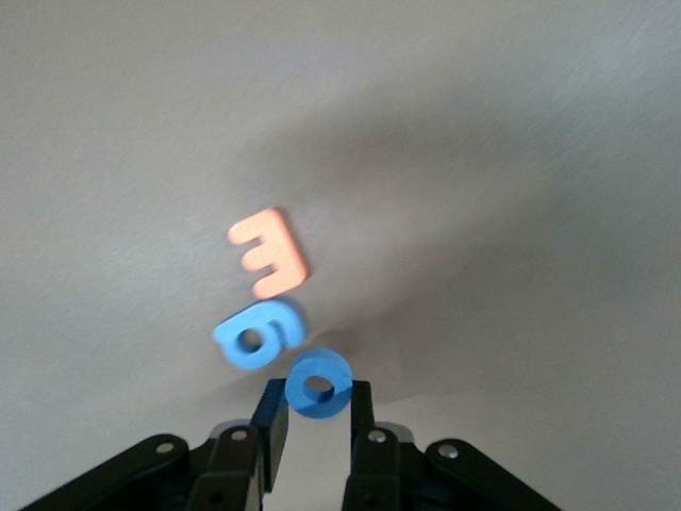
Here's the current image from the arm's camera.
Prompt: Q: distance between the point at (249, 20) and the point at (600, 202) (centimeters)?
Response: I get 15.0cm.

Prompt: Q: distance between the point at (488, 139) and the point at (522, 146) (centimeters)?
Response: I get 1.3cm.

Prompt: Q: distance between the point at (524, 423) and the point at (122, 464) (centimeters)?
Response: I get 15.1cm.

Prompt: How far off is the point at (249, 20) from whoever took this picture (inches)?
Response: 6.0in from the camera.

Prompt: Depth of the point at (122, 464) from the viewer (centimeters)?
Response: 10.3cm from the camera.

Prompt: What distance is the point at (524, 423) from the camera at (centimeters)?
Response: It's roughly 17.3cm from the lens.

